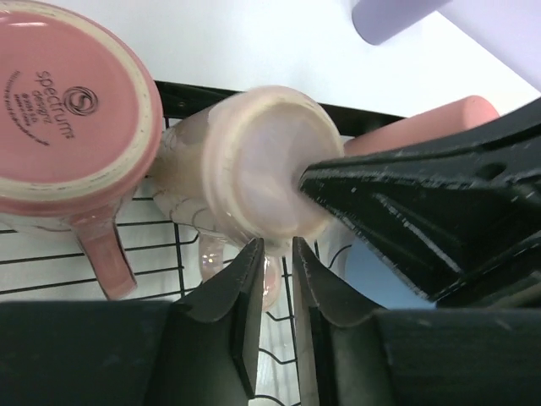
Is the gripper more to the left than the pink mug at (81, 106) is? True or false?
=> false
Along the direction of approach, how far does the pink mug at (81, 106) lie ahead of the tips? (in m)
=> 0.029m in the pointing direction.
